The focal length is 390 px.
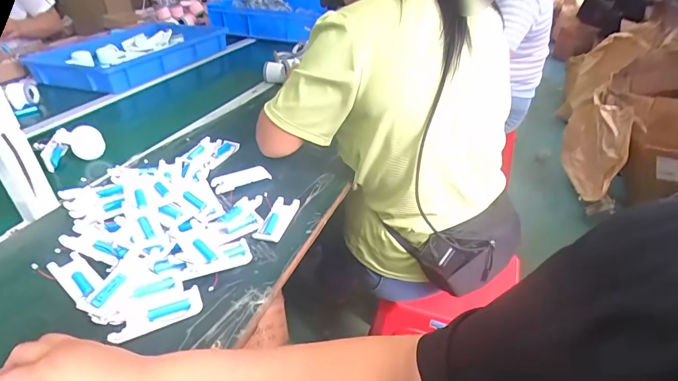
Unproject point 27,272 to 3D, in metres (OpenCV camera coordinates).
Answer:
(-0.421, 0.111, 0.525)

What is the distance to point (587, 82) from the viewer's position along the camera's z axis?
2102mm

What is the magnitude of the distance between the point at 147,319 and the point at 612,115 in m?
1.725

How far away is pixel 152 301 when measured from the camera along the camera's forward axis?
0.493 meters

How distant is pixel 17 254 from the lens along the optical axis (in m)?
0.548

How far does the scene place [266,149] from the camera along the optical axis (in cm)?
70.5

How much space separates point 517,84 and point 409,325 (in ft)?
2.770

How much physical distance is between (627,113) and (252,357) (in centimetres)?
169.2

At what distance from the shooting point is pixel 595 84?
82.71 inches

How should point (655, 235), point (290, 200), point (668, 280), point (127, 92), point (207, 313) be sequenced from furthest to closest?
point (127, 92), point (290, 200), point (207, 313), point (655, 235), point (668, 280)

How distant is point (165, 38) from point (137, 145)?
521mm

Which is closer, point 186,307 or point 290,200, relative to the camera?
point 186,307

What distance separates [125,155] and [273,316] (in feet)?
2.221

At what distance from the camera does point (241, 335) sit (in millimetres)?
459

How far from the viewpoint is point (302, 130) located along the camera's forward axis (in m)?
0.655

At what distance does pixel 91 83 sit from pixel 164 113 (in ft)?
0.745

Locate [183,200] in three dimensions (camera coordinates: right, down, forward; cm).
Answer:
(-24.1, 1.5, 60.4)

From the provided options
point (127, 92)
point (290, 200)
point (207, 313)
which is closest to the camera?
point (207, 313)

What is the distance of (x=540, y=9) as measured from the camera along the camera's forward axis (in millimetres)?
1115

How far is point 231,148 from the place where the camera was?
823mm

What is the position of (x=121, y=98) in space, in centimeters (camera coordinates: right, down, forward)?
(-63.2, -26.8, 112.7)

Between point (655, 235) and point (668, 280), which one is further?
point (655, 235)

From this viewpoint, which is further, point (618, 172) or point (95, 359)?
point (618, 172)
